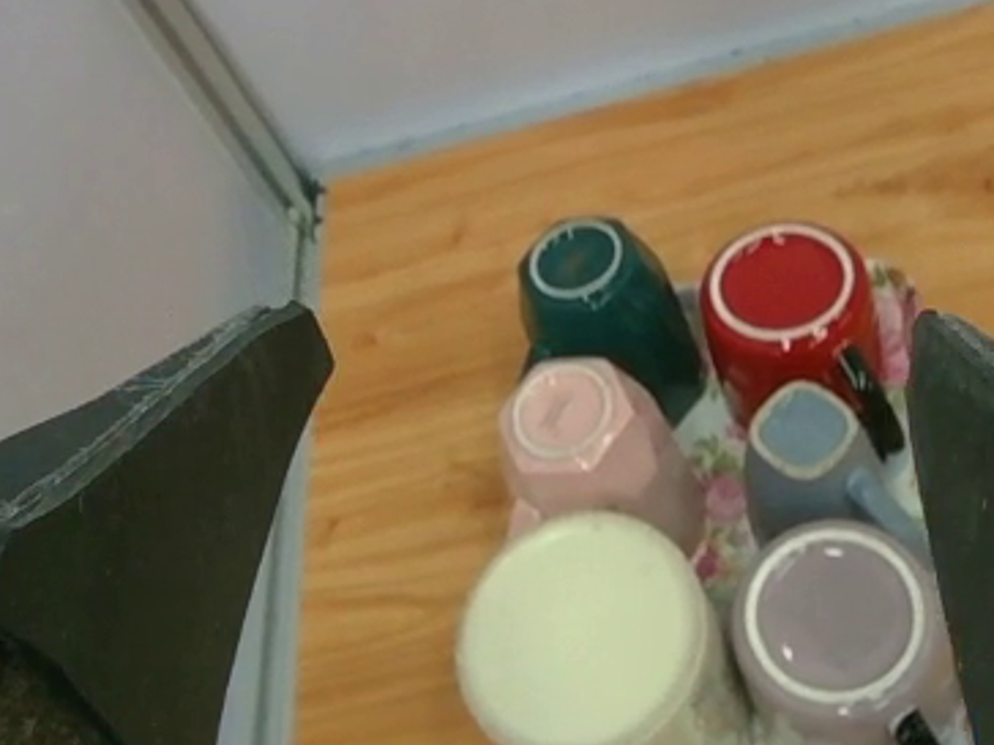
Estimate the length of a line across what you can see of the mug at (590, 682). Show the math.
Physical size ≈ 9.8 cm
Edges: (481, 727), (721, 629)
Size in pixels = √((721 - 481)² + (727 - 629)²) = 259 px
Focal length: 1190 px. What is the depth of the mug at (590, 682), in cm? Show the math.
Depth = focal length × physical size / size in pixels = 1190 × 9.8 / 259 = 45.0 cm
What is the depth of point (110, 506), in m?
0.094
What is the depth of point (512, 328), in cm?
71.1
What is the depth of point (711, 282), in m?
0.584
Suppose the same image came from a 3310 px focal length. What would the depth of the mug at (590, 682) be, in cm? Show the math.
Depth = focal length × physical size / size in pixels = 3310 × 9.8 / 259 = 125.2 cm
